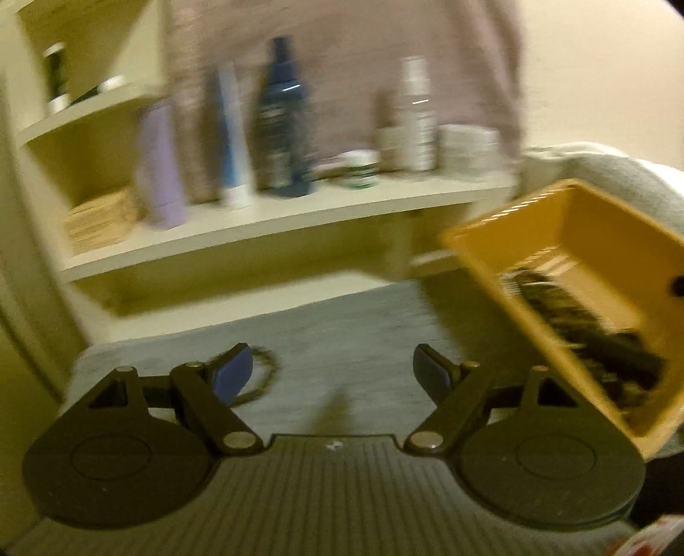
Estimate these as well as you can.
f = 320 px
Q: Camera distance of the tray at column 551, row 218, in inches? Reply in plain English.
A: It's 11.9 inches away.
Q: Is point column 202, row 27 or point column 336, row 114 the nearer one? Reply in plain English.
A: Should be point column 202, row 27.
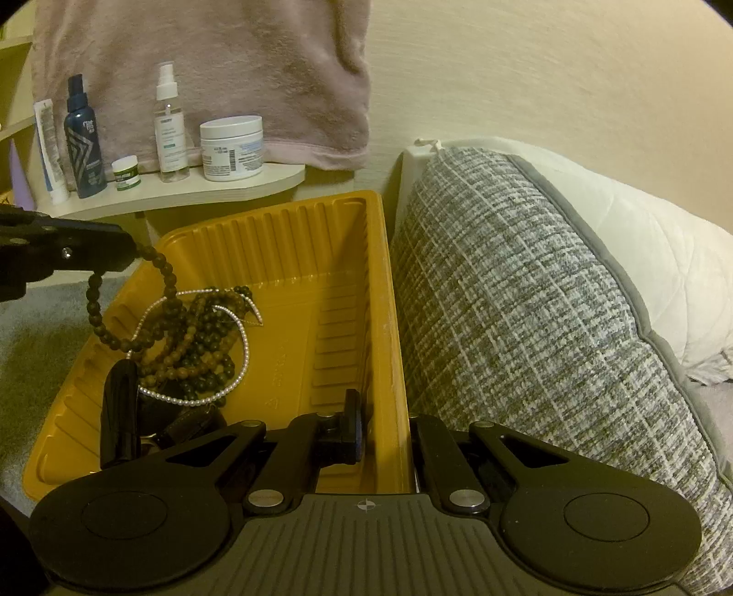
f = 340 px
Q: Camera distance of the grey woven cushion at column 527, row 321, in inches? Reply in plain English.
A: It's 6.5 inches away.
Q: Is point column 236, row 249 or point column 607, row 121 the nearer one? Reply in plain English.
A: Should be point column 236, row 249.
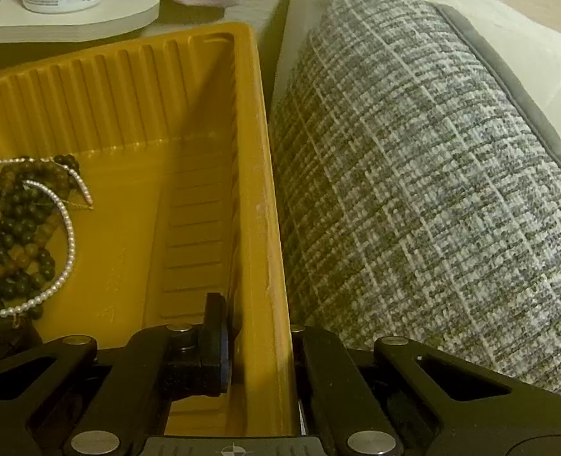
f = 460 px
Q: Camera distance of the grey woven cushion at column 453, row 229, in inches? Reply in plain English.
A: It's 7.3 inches away.
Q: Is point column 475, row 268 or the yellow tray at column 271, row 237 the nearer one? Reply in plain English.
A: Should be the yellow tray at column 271, row 237.
